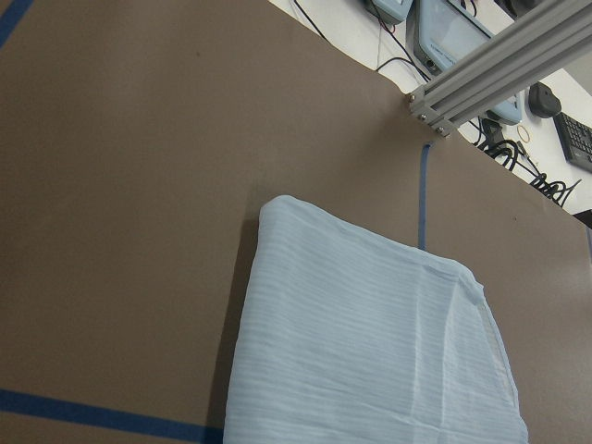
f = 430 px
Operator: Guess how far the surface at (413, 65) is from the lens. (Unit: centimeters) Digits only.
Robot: 76.8
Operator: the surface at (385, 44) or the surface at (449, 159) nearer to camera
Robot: surface at (449, 159)
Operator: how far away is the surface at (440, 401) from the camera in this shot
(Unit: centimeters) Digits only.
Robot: 39.2
